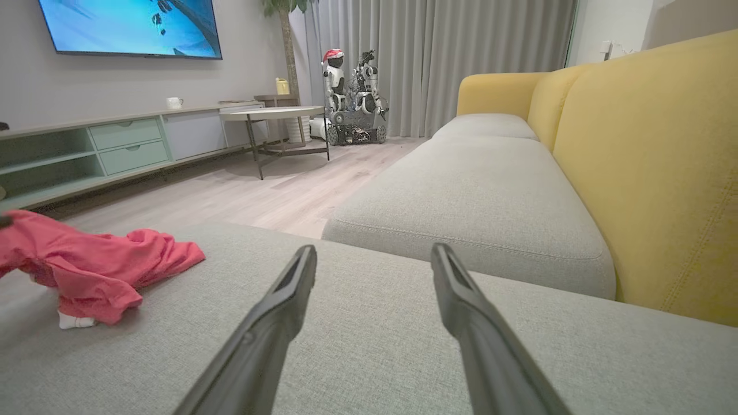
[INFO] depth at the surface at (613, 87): 0.67m
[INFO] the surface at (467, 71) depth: 3.08m
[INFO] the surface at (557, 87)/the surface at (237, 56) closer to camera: the surface at (557, 87)
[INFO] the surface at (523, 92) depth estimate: 2.24m
